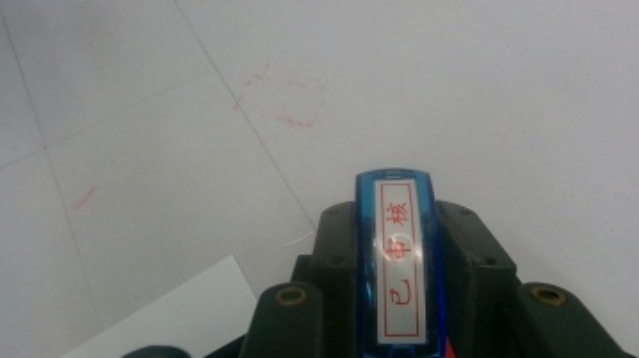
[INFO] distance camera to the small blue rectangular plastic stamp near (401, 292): 9 centimeters
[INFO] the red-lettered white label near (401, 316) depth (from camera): 9 centimeters
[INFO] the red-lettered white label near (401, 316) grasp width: 1 centimeter
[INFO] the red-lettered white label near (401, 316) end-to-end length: 4 centimeters
